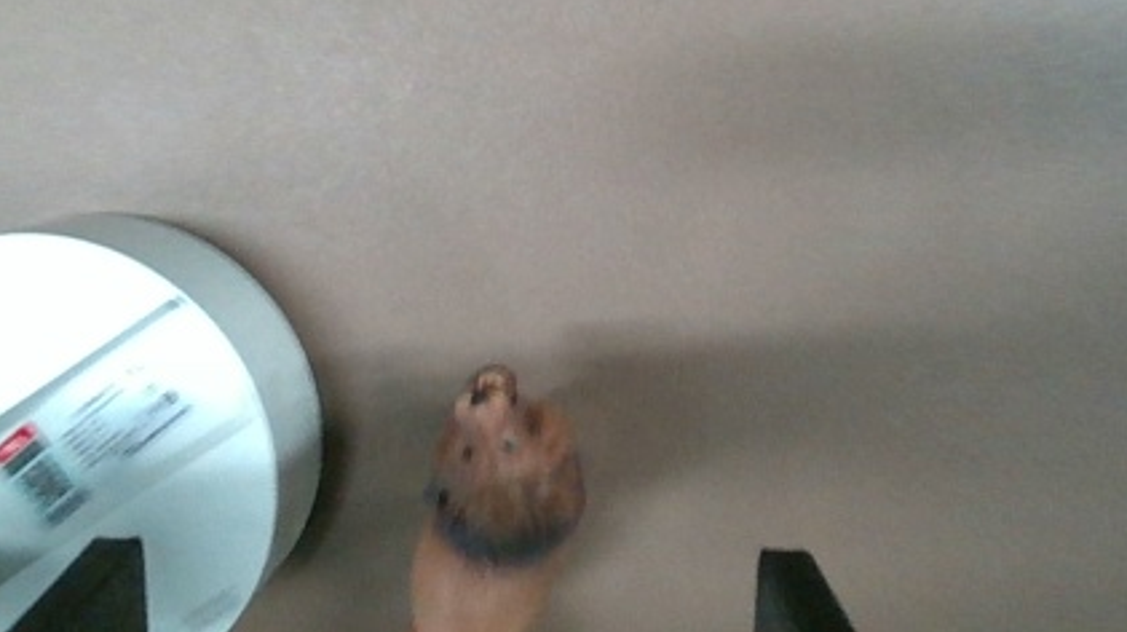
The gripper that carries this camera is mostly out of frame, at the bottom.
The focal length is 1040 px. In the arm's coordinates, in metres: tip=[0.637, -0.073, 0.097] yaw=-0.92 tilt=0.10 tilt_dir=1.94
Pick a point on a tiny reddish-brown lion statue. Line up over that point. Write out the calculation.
Tiny reddish-brown lion statue: pixel (488, 555)
Where the gripper would land: (483, 524)
Error right in the picture: about 0.001 m
Error up in the picture: about -0.007 m
Picture right, in the arm's axes = (cos(yaw), sin(yaw)) = (cos(-0.92), sin(-0.92)) = (0.606, -0.796)
Picture up, in the arm's axes = (-sin(yaw), cos(yaw)) = (0.796, 0.606)
Move = error right * picture right + error up * picture up = 0.001 * (0.606, -0.796) + (-0.007) * (0.796, 0.606) = (-0.005, -0.005) m
New position = tip + move = (0.637, -0.073) + (-0.005, -0.005) = (0.632, -0.078) m
Length of the move = sqrt((-0.005)^2 + (-0.005)^2) = 0.007 m
Lined up before the move (within 0.02 m)? 0.007 < 0.02, so yes
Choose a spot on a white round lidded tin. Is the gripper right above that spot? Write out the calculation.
White round lidded tin: pixel (84, 419)
Where the gripper would land: (483, 524)
Error right in the picture: about -0.106 m
Error up in the picture: about 0.008 m
Picture right, in the arm's axes = (cos(yaw), sin(yaw)) = (cos(-0.92), sin(-0.92)) = (0.606, -0.796)
Picture up, in the arm's axes = (-sin(yaw), cos(yaw)) = (0.796, 0.606)
Move = error right * picture right + error up * picture up = -0.106 * (0.606, -0.796) + 0.008 * (0.796, 0.606) = (-0.058, 0.089) m
New position = tip + move = (0.637, -0.073) + (-0.058, 0.089) = (0.579, 0.016) m
Length of the move = sqrt((-0.058)^2 + 0.089^2) = 0.106 m
Lined up (within 0.02 m)? 0.106 >= 0.02, so no
